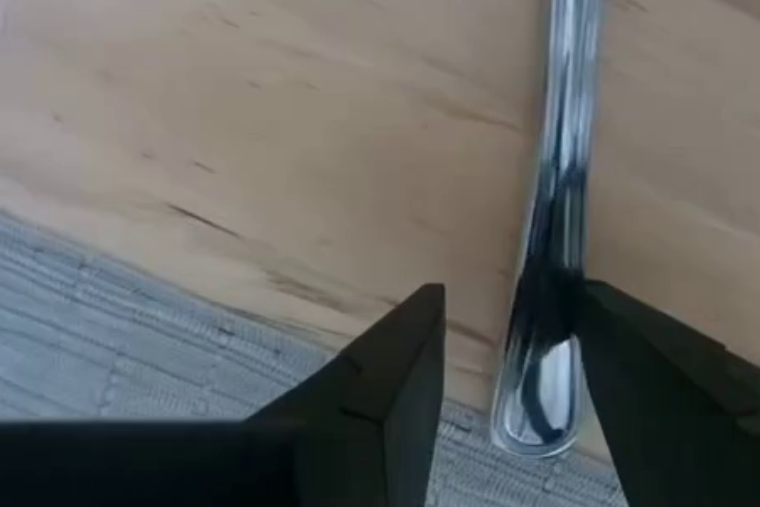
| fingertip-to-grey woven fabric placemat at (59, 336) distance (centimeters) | 9.5 |
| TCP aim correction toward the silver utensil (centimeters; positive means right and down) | 0.6, 1.7 |
